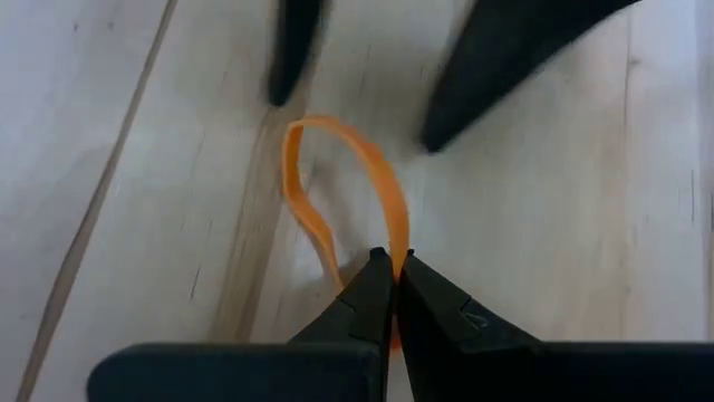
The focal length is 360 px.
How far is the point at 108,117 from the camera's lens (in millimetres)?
90

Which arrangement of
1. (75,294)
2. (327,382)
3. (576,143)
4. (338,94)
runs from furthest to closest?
(576,143) > (338,94) > (75,294) > (327,382)

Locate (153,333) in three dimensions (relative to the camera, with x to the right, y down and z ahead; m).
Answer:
(-0.049, 0.031, 0.086)

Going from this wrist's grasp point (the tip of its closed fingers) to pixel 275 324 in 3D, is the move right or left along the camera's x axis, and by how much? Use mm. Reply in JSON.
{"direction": "left", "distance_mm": 32}

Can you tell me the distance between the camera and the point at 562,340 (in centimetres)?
12.0

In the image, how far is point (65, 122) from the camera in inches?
3.42

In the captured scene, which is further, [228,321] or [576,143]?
[576,143]

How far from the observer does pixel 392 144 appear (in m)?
0.112

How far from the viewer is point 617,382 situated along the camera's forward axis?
0.036 m

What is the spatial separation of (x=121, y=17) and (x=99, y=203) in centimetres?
5.0

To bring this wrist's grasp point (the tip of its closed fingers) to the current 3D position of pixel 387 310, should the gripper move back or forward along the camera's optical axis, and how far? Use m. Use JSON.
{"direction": "back", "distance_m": 0.038}

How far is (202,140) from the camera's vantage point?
0.096 metres

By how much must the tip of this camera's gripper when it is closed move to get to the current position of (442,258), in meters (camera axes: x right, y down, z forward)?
(0.015, -0.003, 0.002)

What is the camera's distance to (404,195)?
11.1cm

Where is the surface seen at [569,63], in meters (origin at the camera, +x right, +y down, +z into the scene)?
(0.082, -0.056, 0.141)

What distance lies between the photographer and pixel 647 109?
150mm

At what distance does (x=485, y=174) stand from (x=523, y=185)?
0.015 meters

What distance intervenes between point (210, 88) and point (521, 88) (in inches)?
4.18

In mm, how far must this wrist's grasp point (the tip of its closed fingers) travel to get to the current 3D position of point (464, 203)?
31

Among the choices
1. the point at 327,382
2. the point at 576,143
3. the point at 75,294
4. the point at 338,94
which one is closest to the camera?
the point at 327,382

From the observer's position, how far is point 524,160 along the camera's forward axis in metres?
0.127

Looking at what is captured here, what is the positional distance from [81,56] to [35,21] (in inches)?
0.50

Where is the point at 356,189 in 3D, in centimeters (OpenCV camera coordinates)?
(-0.1, -0.5, 10.7)

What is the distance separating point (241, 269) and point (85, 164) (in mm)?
45

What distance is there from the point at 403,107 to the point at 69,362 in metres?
0.109

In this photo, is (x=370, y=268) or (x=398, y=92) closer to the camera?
(x=370, y=268)
